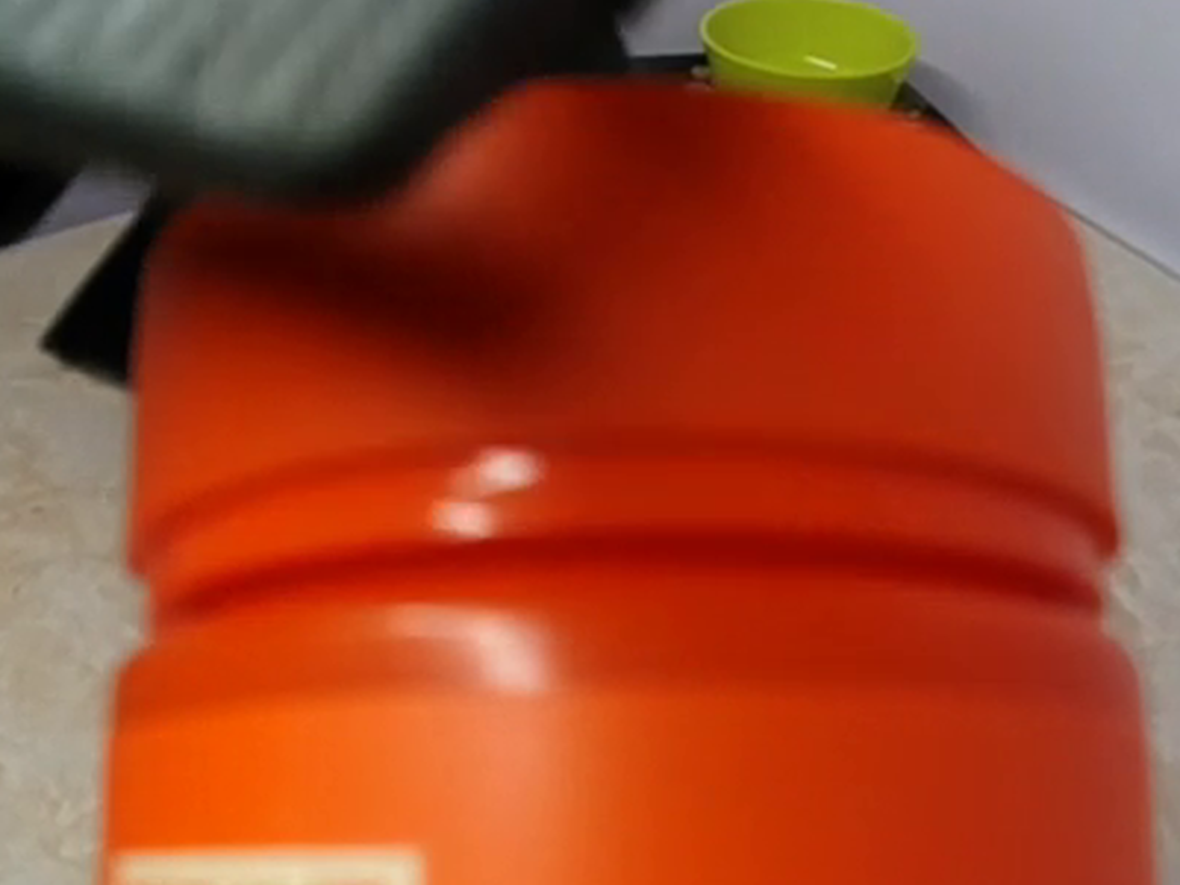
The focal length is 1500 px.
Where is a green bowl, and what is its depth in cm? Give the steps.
Position in the image: (781, 42)
Opposite edges: (703, 33), (913, 58)
Size in the image = √((913 - 703)² + (58 - 33)²) = 211 px
Physical size ≈ 11.2 cm
Depth = focal length · physical size / size in the image = 1500 · 11.2 / 211 = 79.6 cm
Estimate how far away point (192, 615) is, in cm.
6.1
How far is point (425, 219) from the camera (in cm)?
5.5
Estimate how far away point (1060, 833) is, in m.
0.055
